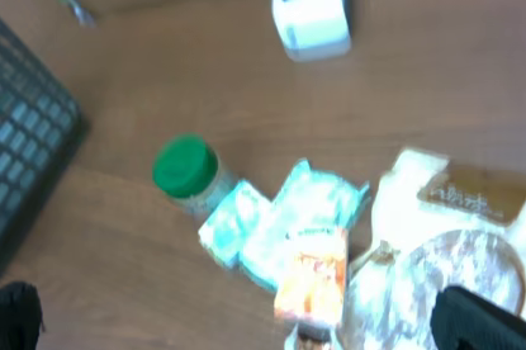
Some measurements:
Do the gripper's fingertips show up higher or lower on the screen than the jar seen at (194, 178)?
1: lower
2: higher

1

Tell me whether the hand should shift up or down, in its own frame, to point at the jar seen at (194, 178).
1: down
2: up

1

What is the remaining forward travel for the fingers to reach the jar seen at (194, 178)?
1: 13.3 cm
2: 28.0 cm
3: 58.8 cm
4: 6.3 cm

2

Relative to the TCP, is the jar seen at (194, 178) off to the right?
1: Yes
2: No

2

